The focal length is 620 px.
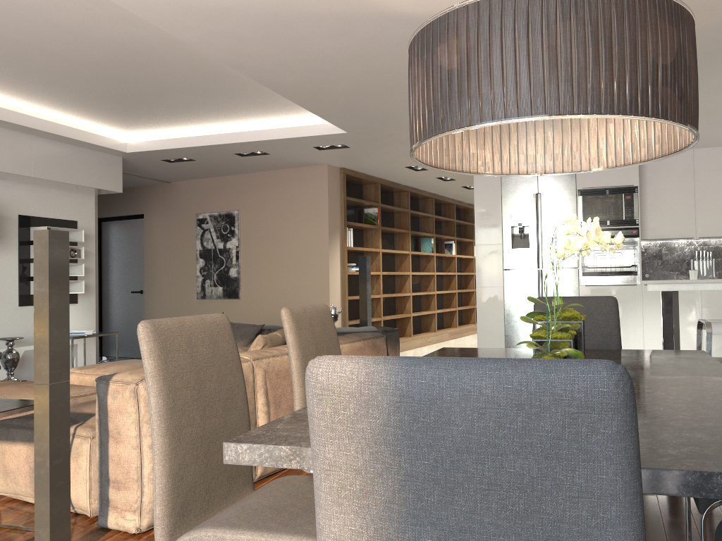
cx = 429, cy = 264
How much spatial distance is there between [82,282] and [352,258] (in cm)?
327

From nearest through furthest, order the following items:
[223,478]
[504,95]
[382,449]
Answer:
[382,449]
[504,95]
[223,478]

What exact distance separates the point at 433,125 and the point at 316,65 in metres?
2.84

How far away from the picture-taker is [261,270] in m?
8.01

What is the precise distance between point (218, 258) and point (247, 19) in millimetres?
5365

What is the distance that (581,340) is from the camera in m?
1.96

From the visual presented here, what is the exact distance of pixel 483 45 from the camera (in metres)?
1.46

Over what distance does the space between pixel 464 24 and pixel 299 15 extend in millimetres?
2176

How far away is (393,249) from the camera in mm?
9607

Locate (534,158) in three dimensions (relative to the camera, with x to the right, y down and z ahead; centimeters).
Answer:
(33, -33, 192)

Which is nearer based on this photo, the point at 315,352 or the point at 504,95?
the point at 504,95

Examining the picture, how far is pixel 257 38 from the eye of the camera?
3.66 metres

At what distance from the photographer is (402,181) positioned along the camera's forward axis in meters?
9.02

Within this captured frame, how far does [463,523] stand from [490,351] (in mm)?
1794

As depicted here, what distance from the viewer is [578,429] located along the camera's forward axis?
25.2 inches

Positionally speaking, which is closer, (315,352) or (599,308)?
(315,352)

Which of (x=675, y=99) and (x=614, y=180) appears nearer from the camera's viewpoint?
(x=675, y=99)

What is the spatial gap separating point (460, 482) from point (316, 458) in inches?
7.1

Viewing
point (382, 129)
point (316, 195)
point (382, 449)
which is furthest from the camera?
point (316, 195)

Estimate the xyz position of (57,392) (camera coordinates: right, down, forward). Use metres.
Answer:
(-1.41, 0.49, 2.35)

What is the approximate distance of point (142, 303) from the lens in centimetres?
899

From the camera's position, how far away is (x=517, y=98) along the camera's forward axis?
142 cm

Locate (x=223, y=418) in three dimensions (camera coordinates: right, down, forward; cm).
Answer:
(-57, 42, 171)
